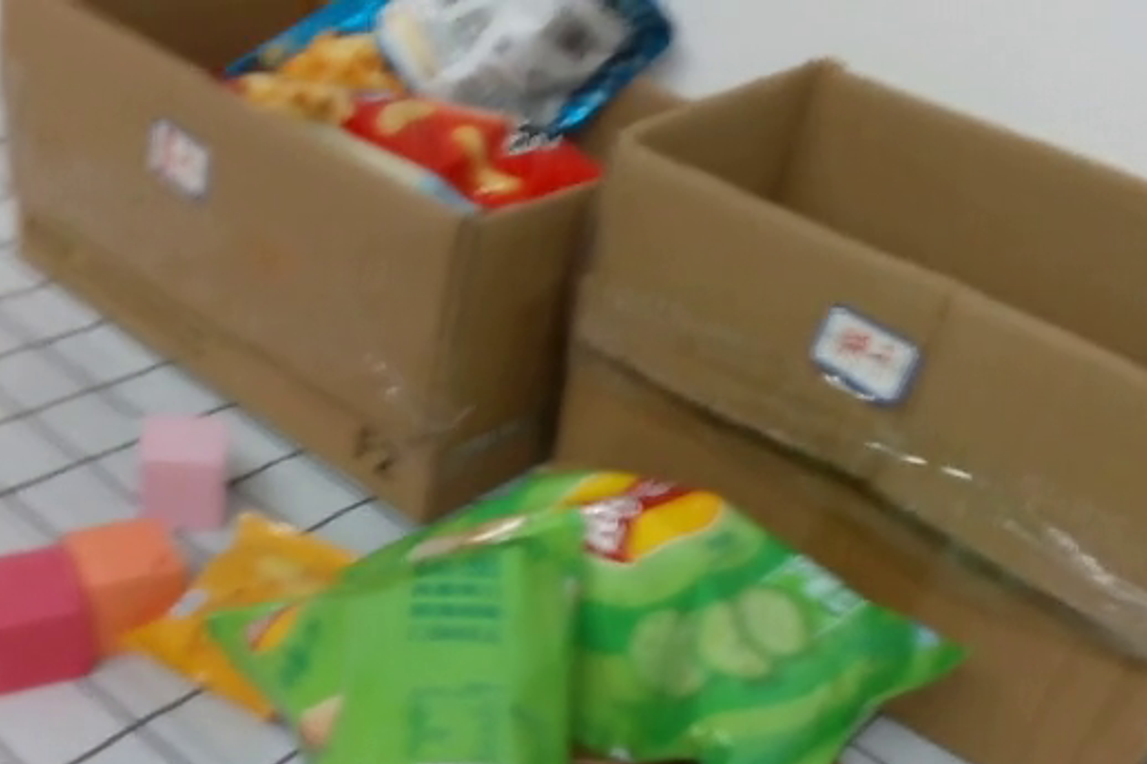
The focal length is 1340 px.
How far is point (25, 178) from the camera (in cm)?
67.2
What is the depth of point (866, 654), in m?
0.461
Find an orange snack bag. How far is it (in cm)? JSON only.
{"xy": [273, 563], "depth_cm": 52.2}
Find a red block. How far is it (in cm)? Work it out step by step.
Position in the image: (32, 610)
Endpoints: (19, 555), (45, 683)
Span in pixels = √((45 - 19)² + (683 - 555)²) = 131 px
Physical span ≈ 4.7 cm
Depth = focal length × physical span / span in pixels = 1340 × 4.7 / 131 = 48.1 cm
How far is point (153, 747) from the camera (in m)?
0.474
